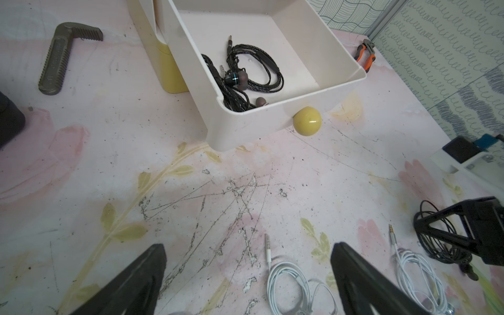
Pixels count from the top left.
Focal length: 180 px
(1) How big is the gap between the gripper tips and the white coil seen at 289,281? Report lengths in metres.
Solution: The white coil seen at 289,281 is 0.15 metres away.
